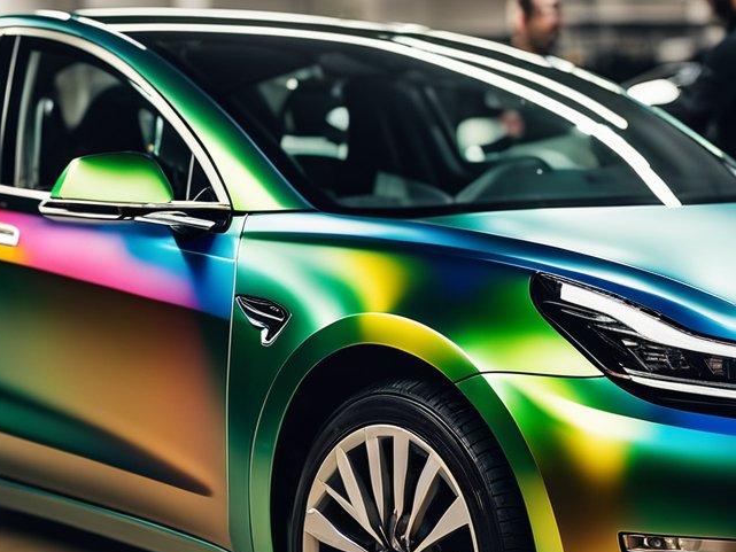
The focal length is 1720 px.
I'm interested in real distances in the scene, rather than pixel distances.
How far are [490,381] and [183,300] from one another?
2.86 feet

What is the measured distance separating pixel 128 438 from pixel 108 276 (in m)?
0.34

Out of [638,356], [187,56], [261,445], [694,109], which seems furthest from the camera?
[694,109]

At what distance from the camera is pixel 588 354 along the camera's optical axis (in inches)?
105

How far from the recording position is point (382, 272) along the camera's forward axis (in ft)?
9.80

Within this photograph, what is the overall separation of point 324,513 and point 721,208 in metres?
1.02

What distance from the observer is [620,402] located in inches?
102

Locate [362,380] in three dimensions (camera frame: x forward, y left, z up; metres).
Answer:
(3.03, 0.01, -0.18)

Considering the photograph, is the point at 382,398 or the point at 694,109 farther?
the point at 694,109

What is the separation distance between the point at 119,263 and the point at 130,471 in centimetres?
43

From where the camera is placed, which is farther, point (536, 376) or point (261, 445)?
point (261, 445)

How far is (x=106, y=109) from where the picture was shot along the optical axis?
13.7 ft

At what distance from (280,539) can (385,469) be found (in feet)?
1.28

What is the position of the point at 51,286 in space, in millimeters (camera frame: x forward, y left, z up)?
(3693, 678, -22)

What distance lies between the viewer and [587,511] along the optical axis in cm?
258

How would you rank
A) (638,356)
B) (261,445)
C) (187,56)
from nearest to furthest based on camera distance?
(638,356)
(261,445)
(187,56)

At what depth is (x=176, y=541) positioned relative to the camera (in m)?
3.46

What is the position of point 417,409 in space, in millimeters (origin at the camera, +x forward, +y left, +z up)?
(2821, -81, -219)

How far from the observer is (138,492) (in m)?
3.52

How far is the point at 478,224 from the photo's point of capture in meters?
3.12

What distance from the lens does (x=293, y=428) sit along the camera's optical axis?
3143 mm

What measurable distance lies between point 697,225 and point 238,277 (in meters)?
0.86

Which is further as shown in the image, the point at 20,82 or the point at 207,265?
the point at 20,82
